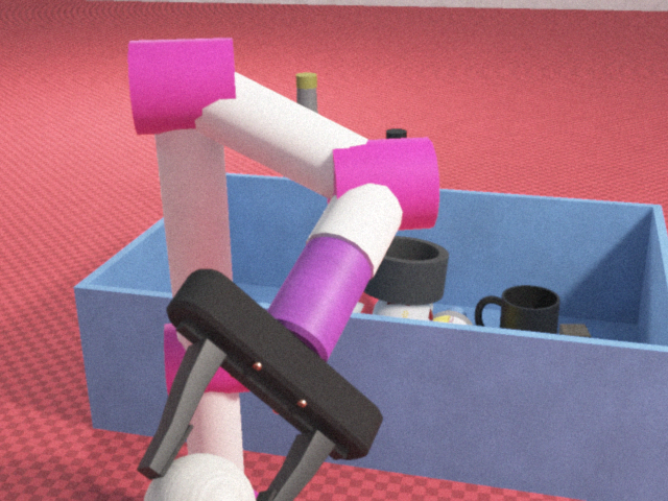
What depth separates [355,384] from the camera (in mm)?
871

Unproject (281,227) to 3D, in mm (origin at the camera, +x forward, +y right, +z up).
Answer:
(1268, -75, 33)

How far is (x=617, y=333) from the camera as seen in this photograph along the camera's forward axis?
1159mm

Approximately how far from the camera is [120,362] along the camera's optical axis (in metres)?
0.94

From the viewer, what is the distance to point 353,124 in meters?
2.19

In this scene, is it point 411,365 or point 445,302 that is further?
point 445,302

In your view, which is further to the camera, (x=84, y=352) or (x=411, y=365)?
(x=84, y=352)

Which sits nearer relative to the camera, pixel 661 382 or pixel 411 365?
pixel 661 382

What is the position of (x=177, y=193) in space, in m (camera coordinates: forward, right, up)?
(0.623, -0.109, 0.040)

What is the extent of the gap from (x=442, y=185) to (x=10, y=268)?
0.81m

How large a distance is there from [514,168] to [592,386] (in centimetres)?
108.7

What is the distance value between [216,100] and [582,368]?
428 mm

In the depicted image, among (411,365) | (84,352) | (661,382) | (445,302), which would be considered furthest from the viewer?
(445,302)

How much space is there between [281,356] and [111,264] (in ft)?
1.73

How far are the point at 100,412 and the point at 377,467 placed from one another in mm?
308

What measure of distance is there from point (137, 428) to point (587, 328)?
0.59 metres

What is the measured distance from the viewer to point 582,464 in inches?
33.00

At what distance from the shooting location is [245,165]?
1882 mm

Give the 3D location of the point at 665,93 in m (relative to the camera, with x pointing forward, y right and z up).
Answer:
(2.477, 0.931, 0.442)

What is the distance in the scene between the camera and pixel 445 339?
82.7 centimetres

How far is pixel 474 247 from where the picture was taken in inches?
47.34

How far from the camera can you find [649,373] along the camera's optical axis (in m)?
0.79

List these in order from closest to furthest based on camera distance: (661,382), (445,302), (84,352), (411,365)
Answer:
(661,382) < (411,365) < (84,352) < (445,302)
